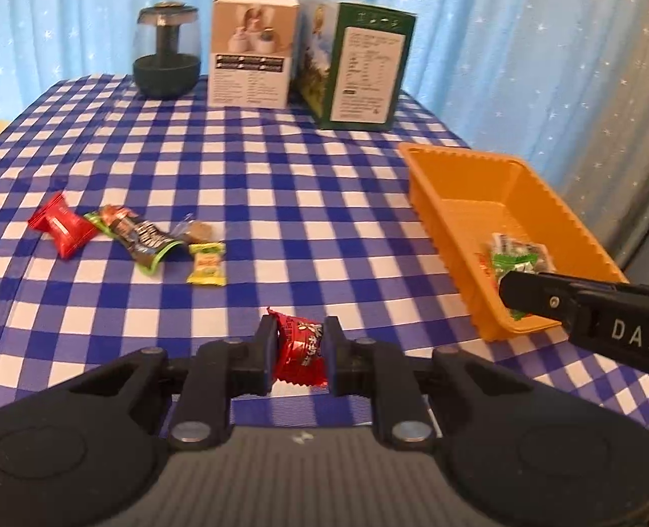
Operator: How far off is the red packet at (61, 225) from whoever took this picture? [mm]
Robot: Roughly 291 millimetres.
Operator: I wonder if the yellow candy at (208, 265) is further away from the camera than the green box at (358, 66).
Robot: No.
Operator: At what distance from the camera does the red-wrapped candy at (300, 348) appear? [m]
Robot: Approximately 0.136 metres.
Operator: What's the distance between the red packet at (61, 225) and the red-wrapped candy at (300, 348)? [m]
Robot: Straight line: 0.291 metres.
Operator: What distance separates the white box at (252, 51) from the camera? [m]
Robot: The camera is 0.516 metres from the white box at (252, 51).
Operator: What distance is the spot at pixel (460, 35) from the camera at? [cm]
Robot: Estimated at 75.5 centimetres.
